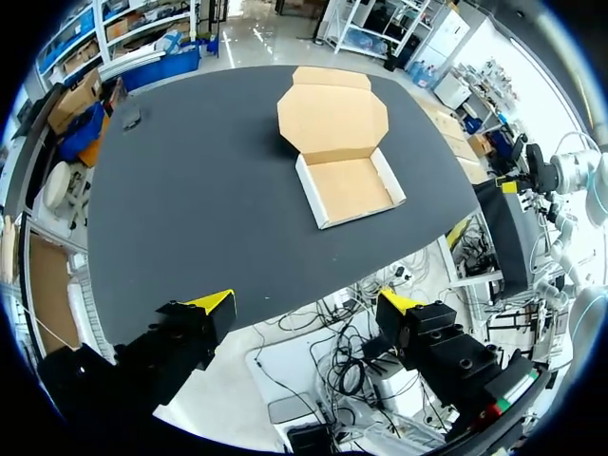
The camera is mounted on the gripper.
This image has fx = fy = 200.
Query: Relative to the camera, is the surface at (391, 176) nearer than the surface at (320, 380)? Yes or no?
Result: yes
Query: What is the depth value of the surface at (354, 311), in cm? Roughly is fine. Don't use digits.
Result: one hundred one centimetres
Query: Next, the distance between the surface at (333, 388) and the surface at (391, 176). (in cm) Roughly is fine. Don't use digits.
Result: one hundred four centimetres
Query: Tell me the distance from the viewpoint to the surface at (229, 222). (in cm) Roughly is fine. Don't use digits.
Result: thirty-three centimetres
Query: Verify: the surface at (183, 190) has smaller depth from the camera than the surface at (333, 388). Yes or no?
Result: yes
